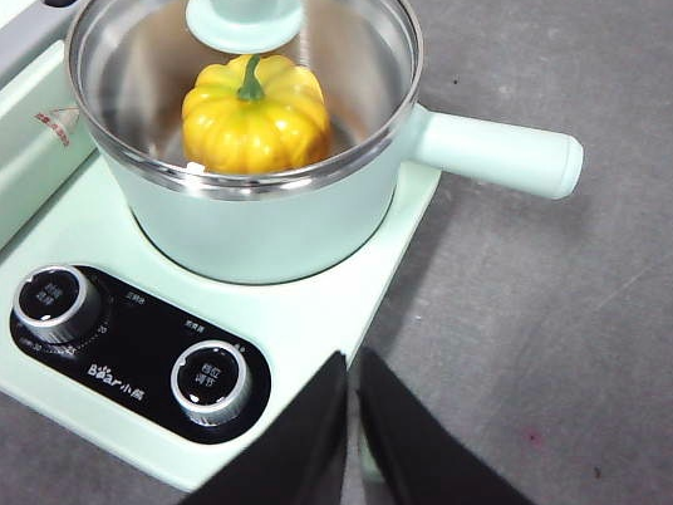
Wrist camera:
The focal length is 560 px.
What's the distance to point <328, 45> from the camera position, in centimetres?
about 29.7 centimetres

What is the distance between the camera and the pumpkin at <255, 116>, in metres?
about 0.285 metres

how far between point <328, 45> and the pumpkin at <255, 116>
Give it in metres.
about 0.056 metres

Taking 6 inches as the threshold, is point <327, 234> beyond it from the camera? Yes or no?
yes

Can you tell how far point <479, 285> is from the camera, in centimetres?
about 36.3 centimetres

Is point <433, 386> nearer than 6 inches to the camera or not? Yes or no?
no

